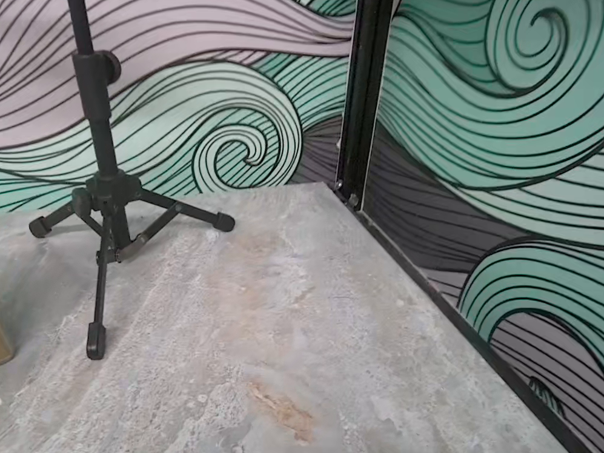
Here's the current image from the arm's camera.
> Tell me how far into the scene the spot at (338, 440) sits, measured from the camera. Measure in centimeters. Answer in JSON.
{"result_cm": 22.7}
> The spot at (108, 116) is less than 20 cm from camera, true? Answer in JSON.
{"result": false}
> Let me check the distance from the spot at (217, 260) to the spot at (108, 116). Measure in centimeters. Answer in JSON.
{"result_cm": 14.2}
